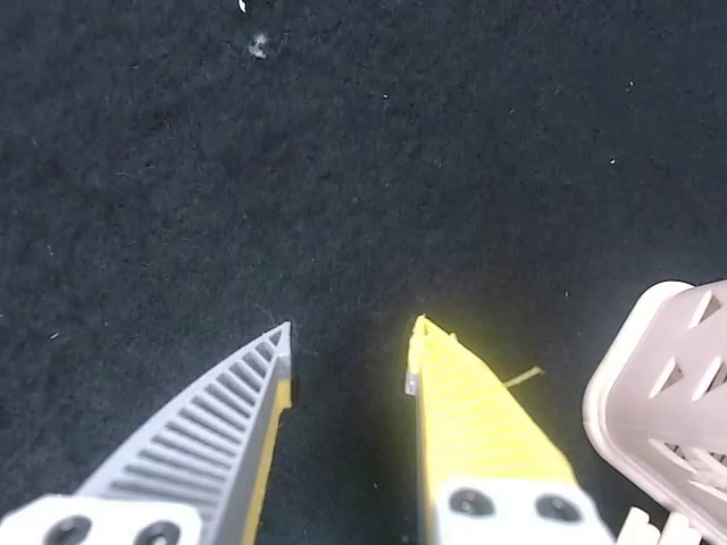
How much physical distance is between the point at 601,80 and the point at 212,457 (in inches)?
7.97

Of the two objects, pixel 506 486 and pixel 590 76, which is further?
pixel 590 76

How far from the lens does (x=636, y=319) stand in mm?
180

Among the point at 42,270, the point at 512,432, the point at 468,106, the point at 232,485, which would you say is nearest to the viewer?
the point at 232,485

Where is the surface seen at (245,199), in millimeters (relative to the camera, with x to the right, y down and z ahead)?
(-36, -23, 176)

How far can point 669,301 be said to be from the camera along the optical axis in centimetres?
17.9

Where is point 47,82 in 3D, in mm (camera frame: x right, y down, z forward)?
(-102, -62, 175)

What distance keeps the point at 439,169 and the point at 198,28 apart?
0.330ft

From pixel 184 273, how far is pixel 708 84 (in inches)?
8.73

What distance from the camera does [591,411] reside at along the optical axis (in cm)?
17.1

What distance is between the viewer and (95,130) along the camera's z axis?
0.569 ft

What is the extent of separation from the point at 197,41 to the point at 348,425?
5.64 inches

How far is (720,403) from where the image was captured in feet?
0.417

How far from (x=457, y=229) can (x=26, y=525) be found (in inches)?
5.91

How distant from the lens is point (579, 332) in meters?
0.182

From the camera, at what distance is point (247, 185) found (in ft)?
0.580

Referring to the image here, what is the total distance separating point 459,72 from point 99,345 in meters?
0.159

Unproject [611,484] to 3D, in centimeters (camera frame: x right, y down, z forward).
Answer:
(8.7, 7.3, 17.2)

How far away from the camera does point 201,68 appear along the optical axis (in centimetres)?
18.4

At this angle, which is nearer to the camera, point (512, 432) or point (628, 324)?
point (512, 432)

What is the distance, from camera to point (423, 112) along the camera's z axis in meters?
0.192

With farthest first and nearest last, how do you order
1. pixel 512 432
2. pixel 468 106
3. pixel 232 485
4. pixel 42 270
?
pixel 468 106 > pixel 42 270 > pixel 512 432 > pixel 232 485

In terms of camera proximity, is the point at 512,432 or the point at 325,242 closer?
the point at 512,432
